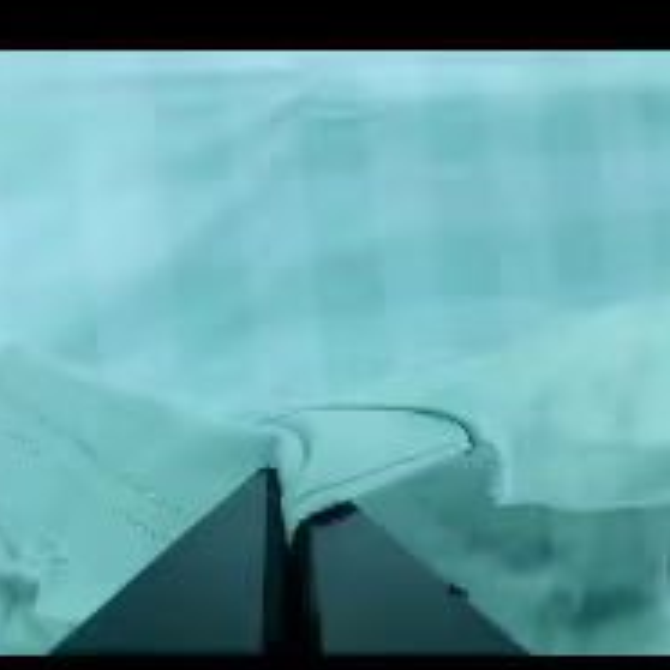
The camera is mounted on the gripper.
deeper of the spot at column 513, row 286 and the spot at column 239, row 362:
spot at column 513, row 286
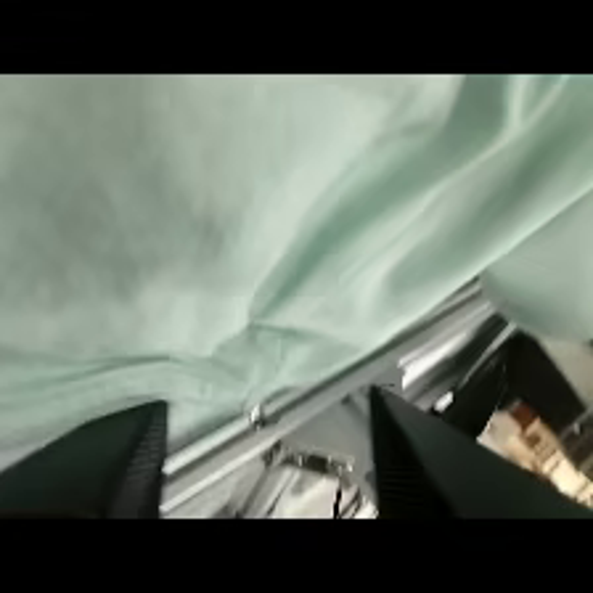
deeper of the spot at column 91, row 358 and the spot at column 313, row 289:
spot at column 313, row 289
